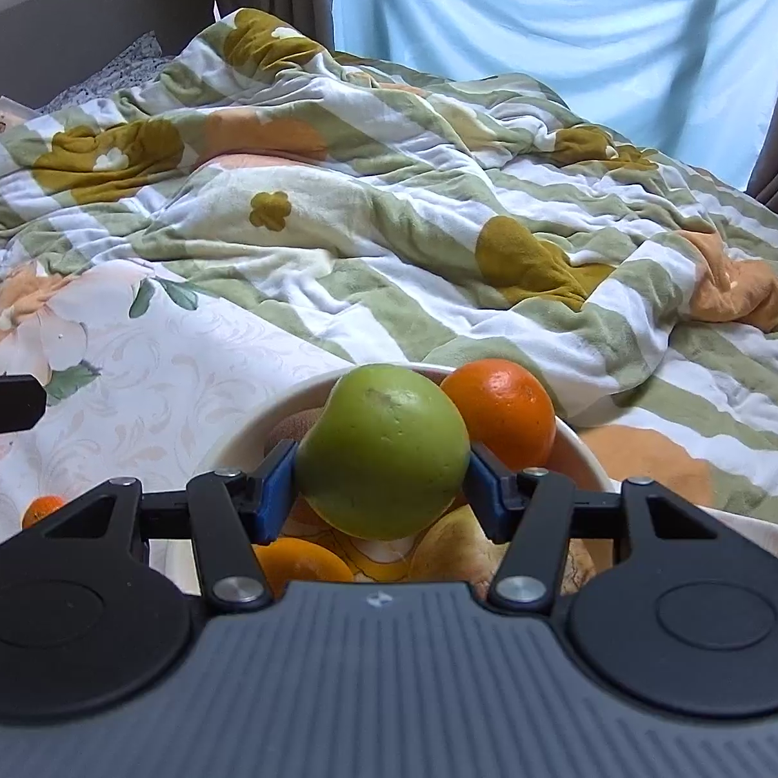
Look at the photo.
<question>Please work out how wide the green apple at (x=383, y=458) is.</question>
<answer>3.9cm</answer>
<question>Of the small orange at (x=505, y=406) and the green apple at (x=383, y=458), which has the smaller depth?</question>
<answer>The green apple</answer>
